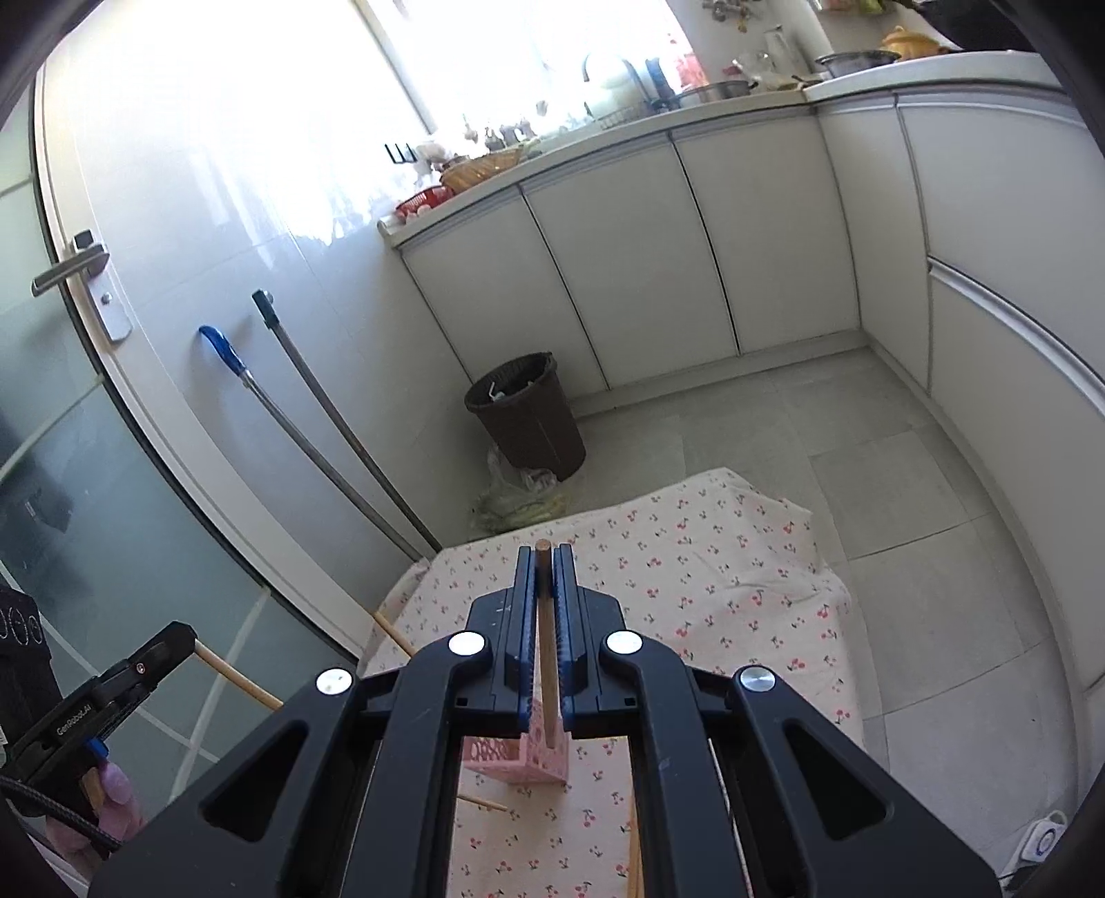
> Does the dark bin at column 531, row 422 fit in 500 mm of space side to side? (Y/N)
Y
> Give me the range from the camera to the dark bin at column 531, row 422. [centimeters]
around 103.6 cm
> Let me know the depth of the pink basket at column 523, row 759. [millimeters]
around 270 mm
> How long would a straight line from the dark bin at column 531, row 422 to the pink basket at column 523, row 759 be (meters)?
around 0.830 m
